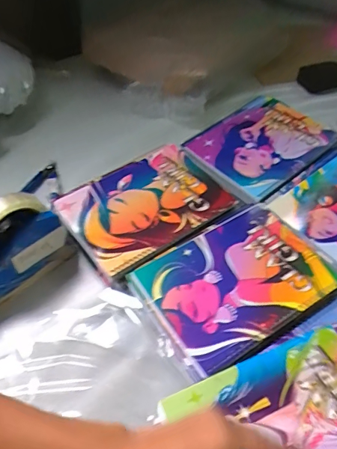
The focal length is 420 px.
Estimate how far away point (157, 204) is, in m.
0.557
